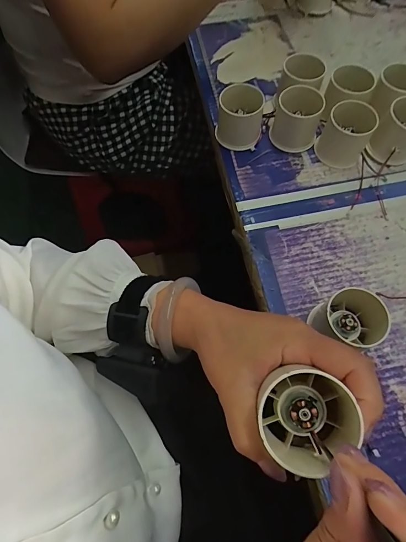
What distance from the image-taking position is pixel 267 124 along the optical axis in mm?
413

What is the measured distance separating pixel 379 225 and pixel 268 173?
13.6 cm

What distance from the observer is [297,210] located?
1.205 ft

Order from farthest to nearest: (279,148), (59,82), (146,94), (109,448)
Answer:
1. (146,94)
2. (59,82)
3. (279,148)
4. (109,448)

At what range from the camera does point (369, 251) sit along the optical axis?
0.35m

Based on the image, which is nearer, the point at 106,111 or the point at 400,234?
the point at 400,234

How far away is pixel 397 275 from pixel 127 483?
0.31m

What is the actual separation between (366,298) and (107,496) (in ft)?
0.79

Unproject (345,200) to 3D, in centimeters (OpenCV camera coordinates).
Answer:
(16.0, -7.9, 37.0)

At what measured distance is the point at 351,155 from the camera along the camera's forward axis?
0.39 metres

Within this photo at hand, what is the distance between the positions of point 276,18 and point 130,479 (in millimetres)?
623

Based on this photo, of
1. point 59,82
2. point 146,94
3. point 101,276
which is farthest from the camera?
point 146,94

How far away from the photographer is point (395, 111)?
36.8 centimetres

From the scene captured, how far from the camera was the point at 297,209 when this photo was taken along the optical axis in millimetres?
367

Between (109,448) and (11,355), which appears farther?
(109,448)

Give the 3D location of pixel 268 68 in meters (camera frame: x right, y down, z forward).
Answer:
(0.091, -0.279, 0.454)

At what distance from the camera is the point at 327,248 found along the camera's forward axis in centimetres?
34.8

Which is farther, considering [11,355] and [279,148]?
[279,148]

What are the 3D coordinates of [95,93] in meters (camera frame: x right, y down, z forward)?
(-0.183, -0.302, 0.562)

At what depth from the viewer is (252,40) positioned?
487 millimetres

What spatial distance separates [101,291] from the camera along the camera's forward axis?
0.906 ft

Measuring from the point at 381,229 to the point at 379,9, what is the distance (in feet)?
1.30

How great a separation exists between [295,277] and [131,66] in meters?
0.38
